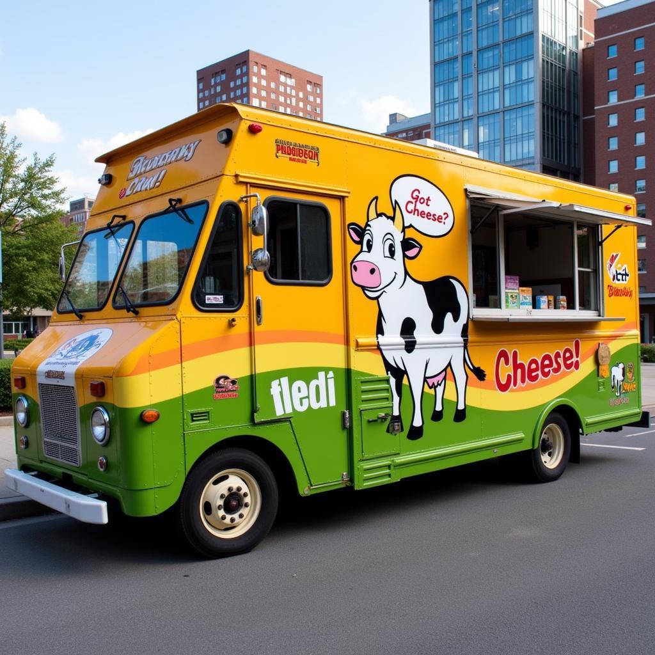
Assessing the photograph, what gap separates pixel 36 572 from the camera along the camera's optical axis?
5.09m

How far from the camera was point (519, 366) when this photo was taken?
294 inches

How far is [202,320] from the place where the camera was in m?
5.04

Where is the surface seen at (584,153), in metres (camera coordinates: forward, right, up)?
(78.12, 28.63, 19.36)

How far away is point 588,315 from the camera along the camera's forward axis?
8258mm

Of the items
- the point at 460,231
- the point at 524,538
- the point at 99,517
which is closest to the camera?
the point at 99,517

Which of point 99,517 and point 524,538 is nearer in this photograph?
point 99,517

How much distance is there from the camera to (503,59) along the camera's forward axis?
243ft

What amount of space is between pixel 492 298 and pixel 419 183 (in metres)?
1.61

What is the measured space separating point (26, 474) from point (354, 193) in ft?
11.7

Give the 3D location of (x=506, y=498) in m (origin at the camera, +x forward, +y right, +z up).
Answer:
(7.24, 1.85, -1.77)

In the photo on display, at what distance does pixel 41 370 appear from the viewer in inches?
222

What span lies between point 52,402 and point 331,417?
2211mm

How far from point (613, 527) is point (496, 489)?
69.7 inches

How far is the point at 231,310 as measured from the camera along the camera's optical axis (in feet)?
17.0

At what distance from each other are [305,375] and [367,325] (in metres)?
0.79

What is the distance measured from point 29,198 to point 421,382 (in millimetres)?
23499

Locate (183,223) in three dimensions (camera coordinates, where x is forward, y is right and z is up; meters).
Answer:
(5.33, -1.10, 0.79)

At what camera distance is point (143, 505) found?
473 centimetres

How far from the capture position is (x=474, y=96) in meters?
76.7

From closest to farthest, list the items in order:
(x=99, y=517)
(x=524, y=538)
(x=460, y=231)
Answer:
(x=99, y=517)
(x=524, y=538)
(x=460, y=231)

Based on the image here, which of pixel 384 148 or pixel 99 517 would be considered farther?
pixel 384 148

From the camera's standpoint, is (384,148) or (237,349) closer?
(237,349)
